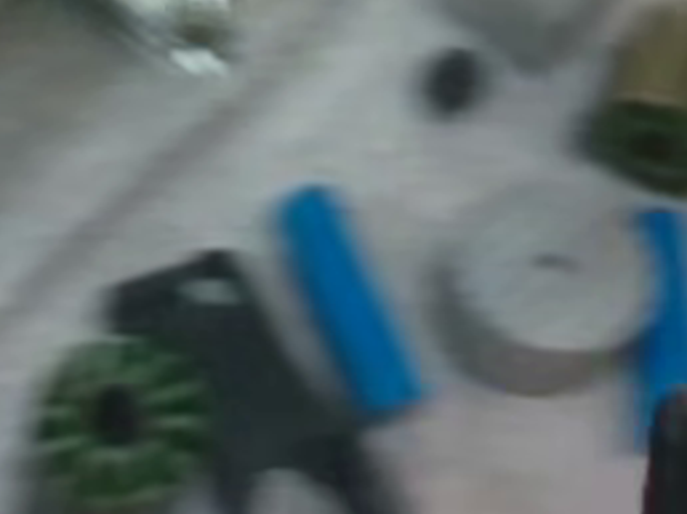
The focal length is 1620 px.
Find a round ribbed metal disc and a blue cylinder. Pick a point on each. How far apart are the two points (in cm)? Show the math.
Round ribbed metal disc: pixel (544, 272), depth: about 39.8 cm
Blue cylinder: pixel (350, 307), depth: about 40.2 cm
Gap in the image plane: about 4.8 cm
Depth gap = 40.2 - 39.8 = 0.4 cm
Distance = sqrt(gap in the image plane^2 + depth gap^2) = sqrt(4.8^2 + 0.4^2) = 4.8 cm
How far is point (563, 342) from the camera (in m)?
0.39
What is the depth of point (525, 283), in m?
0.40
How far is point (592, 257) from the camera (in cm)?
40.1
